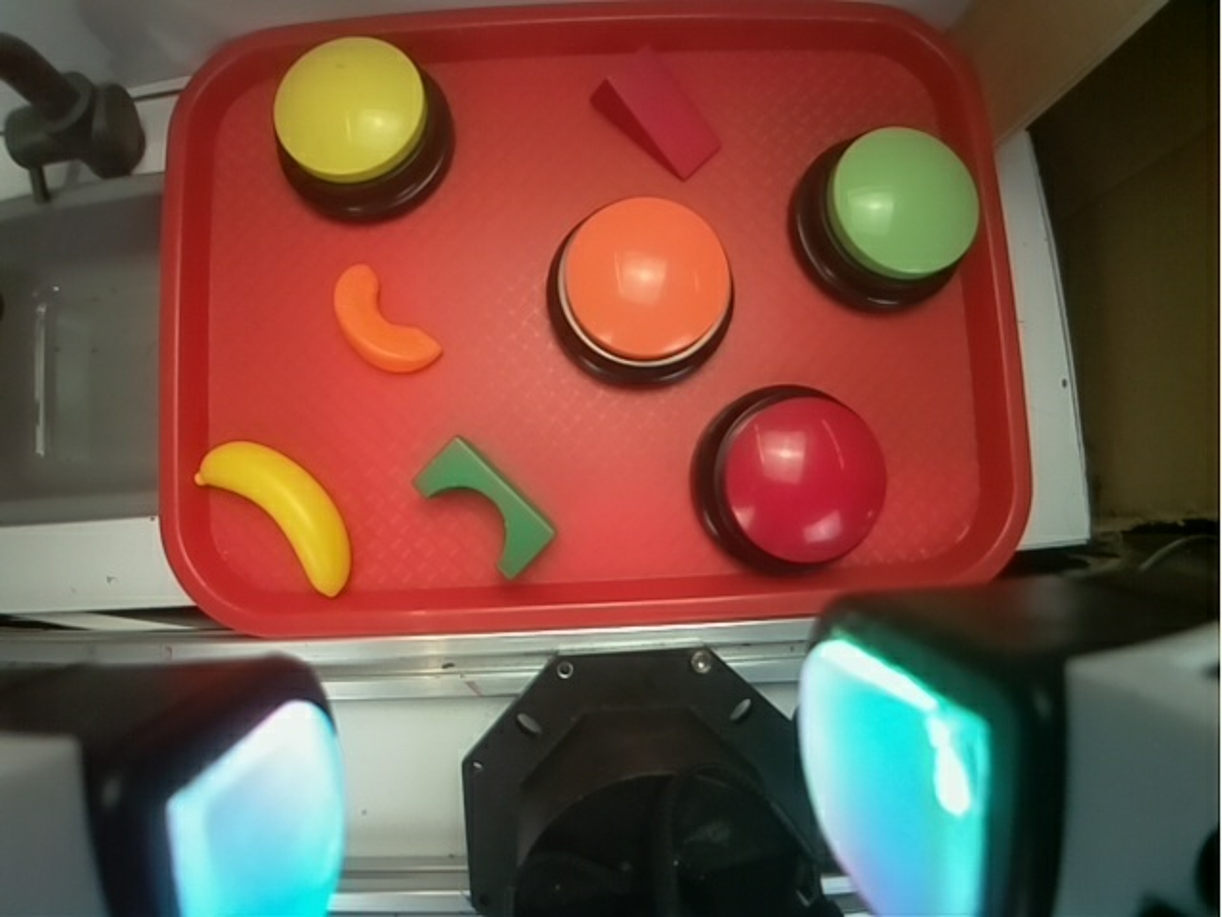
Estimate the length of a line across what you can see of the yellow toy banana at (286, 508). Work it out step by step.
Physical size ≈ 8.2 cm
Opposite edges: (217, 447), (350, 565)
Size in pixels = √((350 − 217)² + (565 − 447)²) = 178 px
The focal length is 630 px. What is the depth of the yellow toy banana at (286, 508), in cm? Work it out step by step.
Depth = focal length × physical size / size in pixels = 630 × 8.2 / 178 = 29.0 cm
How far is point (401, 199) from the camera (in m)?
0.302
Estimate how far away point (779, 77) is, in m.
0.318
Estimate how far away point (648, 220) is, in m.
0.275
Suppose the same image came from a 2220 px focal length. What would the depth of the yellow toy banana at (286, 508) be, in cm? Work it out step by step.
Depth = focal length × physical size / size in pixels = 2220 × 8.2 / 178 = 102.3 cm
